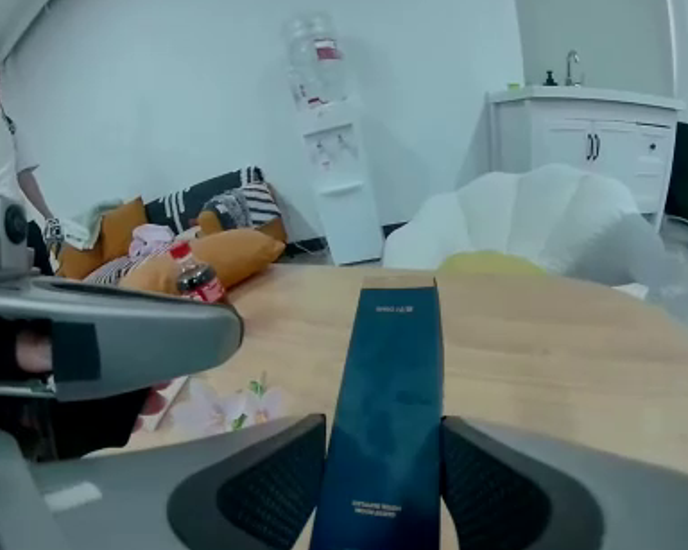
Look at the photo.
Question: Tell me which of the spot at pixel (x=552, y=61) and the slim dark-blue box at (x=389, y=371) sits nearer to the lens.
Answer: the slim dark-blue box at (x=389, y=371)

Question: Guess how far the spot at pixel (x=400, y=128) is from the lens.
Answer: around 140.3cm

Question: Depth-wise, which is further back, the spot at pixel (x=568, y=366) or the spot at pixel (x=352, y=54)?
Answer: the spot at pixel (x=352, y=54)

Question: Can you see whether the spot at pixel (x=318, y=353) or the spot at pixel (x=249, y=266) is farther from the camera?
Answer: the spot at pixel (x=249, y=266)

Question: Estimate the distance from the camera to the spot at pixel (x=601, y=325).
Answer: around 23.3cm

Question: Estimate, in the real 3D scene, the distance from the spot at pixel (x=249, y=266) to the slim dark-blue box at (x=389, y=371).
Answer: around 48.3cm

